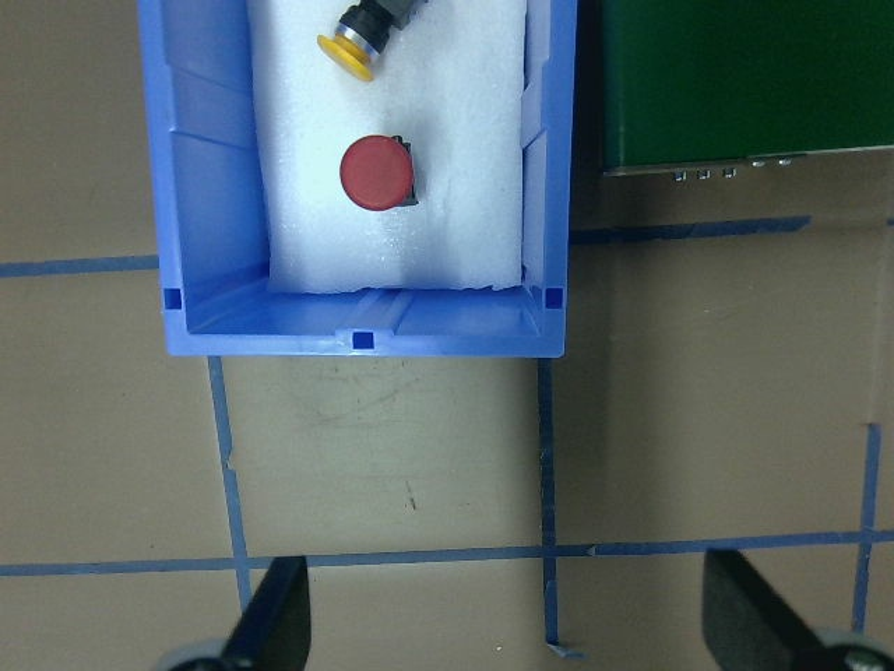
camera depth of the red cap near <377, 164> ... 13.1 in
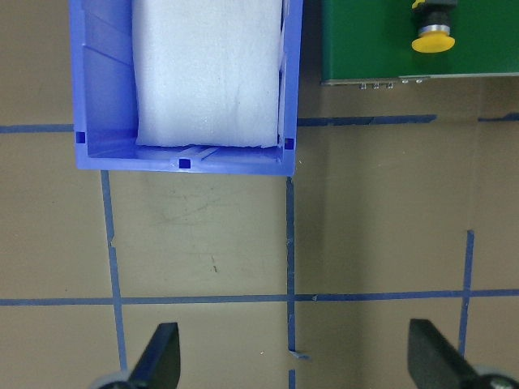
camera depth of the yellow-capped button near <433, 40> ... 14.5 in
